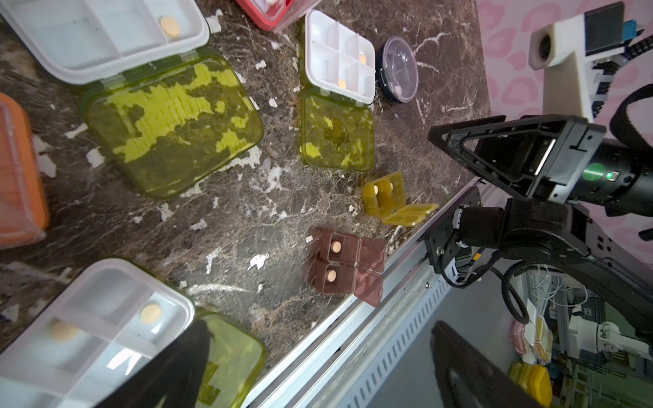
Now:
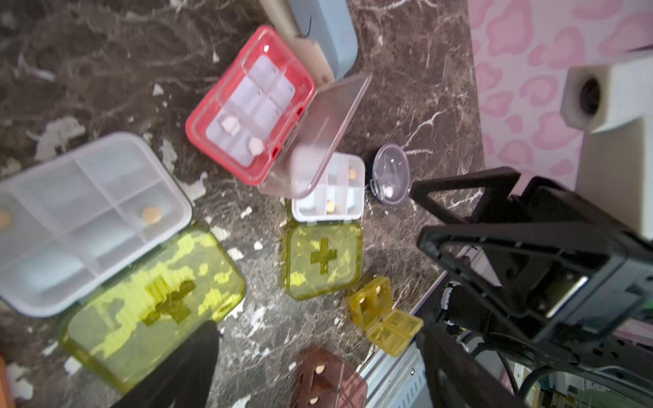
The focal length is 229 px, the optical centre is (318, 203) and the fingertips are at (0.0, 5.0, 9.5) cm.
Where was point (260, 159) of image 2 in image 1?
[275, 8]
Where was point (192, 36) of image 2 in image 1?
out of view
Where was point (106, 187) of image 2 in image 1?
out of view
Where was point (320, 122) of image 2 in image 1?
out of view
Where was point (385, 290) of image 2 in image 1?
[398, 188]
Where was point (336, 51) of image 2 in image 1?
out of view
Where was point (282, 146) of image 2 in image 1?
out of view
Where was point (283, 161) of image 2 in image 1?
[296, 24]
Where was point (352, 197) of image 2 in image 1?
[363, 84]
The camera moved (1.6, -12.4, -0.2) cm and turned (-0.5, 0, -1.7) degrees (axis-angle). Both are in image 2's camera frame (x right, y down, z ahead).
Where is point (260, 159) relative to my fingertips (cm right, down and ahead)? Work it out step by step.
Same point in image 1: (275, 8)
Lens distortion: small
With the camera's turn undone = (275, 8) rotated by (0.5, 0, 1.7) degrees = (281, 3)
Shift in y = 3 − 159 = -156 px
Pixels from centre = 3 − 203 = -200 px
Depth = (focal length × move down − pixels from centre × move ahead) ÷ shift = (229 × (-12.4) − (-200) × (-0.2)) ÷ (-156) = (-2839.6 − 40) ÷ (-156) = -2879.6 ÷ (-156) = 18.5 cm
Right of the camera ≈ -4.7 cm
Down from the camera ≈ -3.3 cm
Offset = (right, down, depth) − fingertips = (-4.7, -3.3, 18.5) − (0.0, 5.0, 9.5) = (-4.7, -8.3, 9.0) cm
Between the fingers? no
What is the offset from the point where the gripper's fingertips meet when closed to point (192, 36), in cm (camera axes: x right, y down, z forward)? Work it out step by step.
Same point in image 1: out of view, so can't triangulate
Depth by eye ≈ 17.3 cm
Right of the camera ≈ -9.5 cm
Down from the camera ≈ -11.9 cm
Offset = (right, down, depth) − fingertips = (-9.5, -11.9, 17.3) − (0.0, 5.0, 9.5) = (-9.5, -16.9, 7.8) cm
Between the fingers? no
